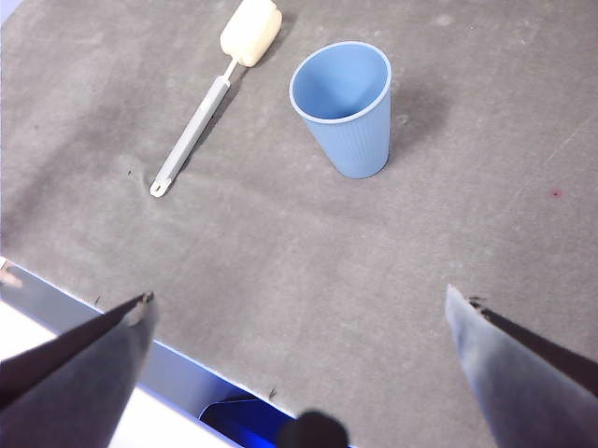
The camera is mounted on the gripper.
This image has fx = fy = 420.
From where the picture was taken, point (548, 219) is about 0.350 meters away.
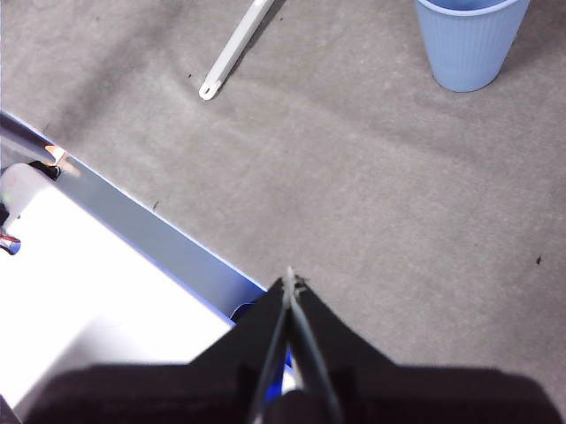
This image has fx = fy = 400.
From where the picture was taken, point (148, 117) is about 0.460 meters away.
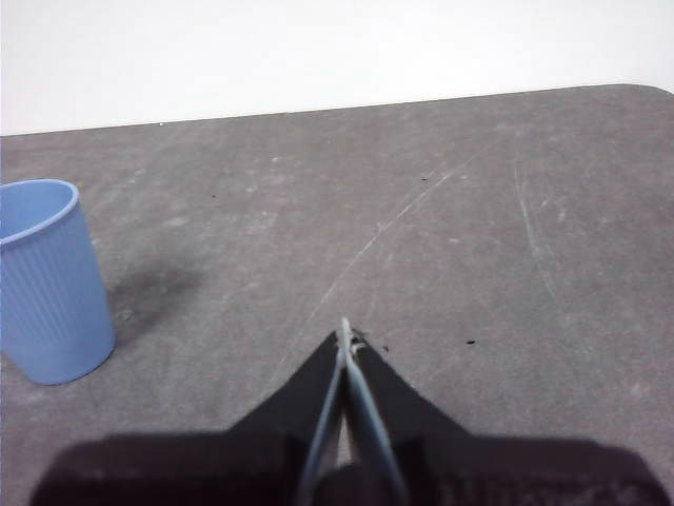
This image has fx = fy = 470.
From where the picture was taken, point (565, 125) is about 0.578 meters away.
